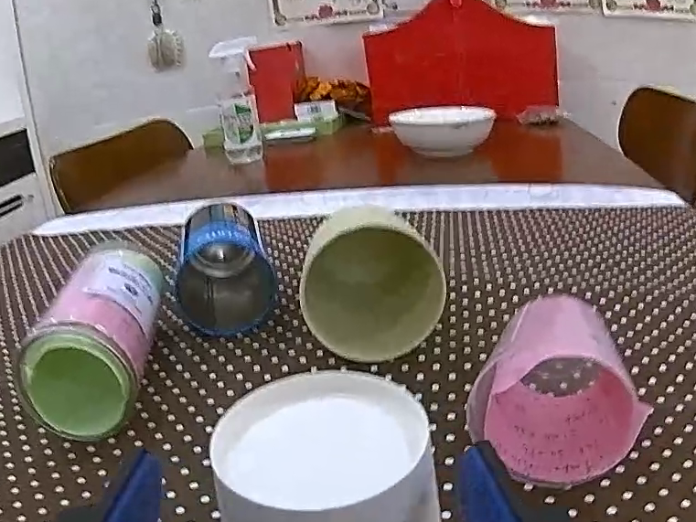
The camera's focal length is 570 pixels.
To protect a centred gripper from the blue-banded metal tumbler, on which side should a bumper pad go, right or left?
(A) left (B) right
A
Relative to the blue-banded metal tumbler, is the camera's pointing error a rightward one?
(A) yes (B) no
A
